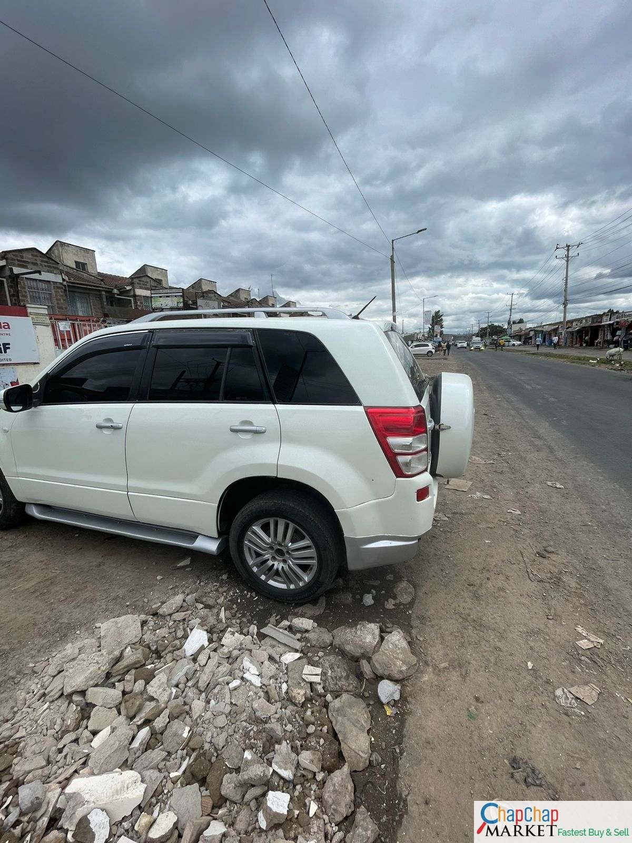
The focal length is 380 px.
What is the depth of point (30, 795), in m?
1.521
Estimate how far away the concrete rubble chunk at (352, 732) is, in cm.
179.1
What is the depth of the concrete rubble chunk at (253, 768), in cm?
158.4
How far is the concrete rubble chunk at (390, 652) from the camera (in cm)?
210.9
